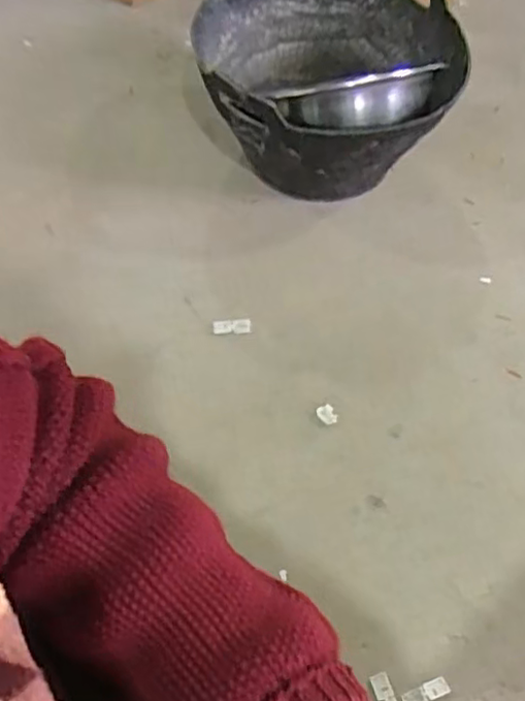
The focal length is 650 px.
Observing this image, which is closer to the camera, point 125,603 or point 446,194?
point 125,603

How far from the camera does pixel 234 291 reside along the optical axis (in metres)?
1.067

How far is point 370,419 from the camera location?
0.924m

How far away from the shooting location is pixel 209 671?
247 millimetres

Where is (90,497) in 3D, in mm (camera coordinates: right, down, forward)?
(-73, 63, 278)

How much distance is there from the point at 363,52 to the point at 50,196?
0.632 meters

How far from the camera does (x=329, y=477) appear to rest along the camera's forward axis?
2.868 ft

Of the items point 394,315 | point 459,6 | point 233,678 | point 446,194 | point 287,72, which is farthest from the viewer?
point 459,6

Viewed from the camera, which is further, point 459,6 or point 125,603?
point 459,6

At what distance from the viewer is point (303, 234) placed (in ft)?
3.686

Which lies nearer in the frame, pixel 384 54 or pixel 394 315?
pixel 394 315

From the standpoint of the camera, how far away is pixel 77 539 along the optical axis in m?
0.273

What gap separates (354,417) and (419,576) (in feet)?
0.788

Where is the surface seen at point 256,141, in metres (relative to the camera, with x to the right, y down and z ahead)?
(-0.008, -0.319, 1.049)

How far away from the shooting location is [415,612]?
0.758 meters

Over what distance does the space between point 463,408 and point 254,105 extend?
519 mm

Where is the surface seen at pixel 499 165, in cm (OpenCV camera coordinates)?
(43.6, -33.7, 121.6)

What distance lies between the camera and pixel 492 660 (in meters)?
0.728

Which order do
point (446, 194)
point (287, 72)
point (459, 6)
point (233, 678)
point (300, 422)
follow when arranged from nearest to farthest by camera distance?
point (233, 678) < point (300, 422) < point (446, 194) < point (287, 72) < point (459, 6)

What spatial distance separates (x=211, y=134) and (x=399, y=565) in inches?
33.89

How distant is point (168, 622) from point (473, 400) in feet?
2.500

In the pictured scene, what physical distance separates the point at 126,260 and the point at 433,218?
1.729 feet

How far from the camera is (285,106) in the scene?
989 millimetres
